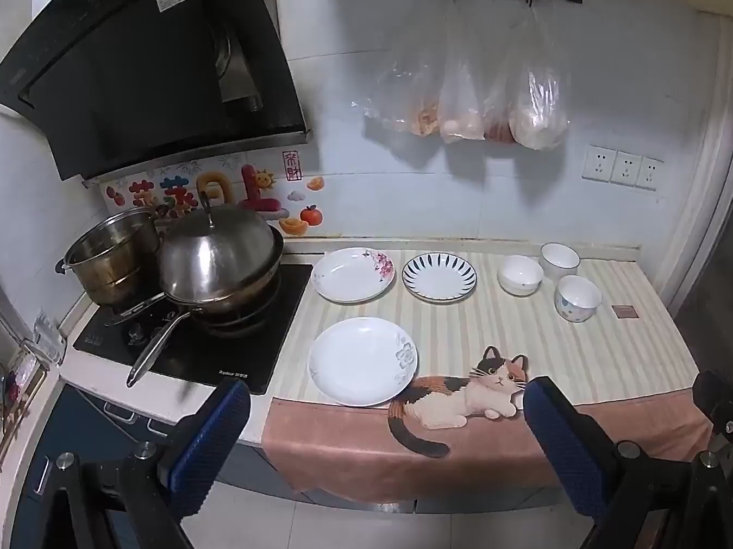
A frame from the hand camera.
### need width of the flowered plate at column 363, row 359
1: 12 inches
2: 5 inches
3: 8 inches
3: 8 inches

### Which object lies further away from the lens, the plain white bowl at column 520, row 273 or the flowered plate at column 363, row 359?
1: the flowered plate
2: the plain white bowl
2: the plain white bowl

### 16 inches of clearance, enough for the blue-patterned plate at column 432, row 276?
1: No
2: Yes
2: Yes

